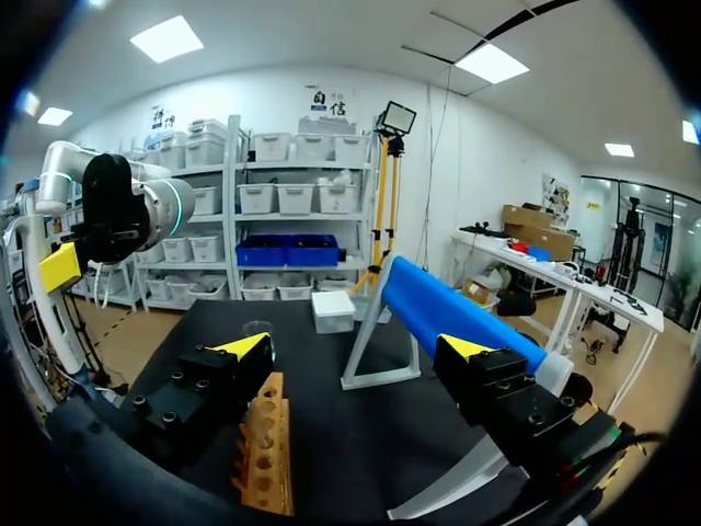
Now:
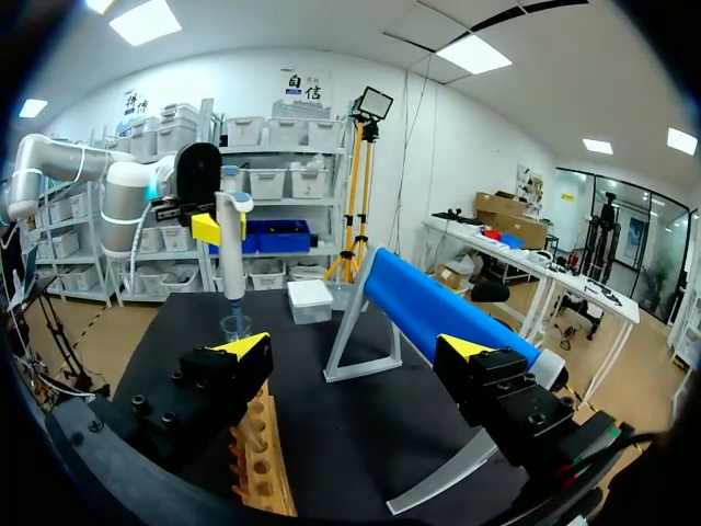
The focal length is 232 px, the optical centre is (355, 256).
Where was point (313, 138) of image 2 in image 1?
[340, 154]
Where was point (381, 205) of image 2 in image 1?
[409, 220]
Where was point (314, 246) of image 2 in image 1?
[343, 260]
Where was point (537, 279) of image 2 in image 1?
[564, 292]
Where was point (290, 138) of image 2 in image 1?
[317, 154]
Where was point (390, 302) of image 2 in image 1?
[405, 309]
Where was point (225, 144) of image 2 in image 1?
[253, 159]
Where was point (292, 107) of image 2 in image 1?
[318, 123]
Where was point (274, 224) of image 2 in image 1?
[302, 238]
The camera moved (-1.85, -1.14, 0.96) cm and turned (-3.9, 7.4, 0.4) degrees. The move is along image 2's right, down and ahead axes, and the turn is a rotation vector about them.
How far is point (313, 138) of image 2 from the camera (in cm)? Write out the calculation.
Match in image 1: (340, 154)
Lens distortion: too large to triangulate
Depth by eye ≈ 163.9 cm
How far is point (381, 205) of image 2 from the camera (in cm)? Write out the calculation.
Match in image 1: (409, 220)
Lens distortion: small
With the camera's turn undone = (409, 220) rotated by (3.9, -7.4, -0.4) degrees = (378, 204)
Shift in x = 378 - 381 = -3 px, too small to triangulate
Depth by eye ≈ 255.4 cm
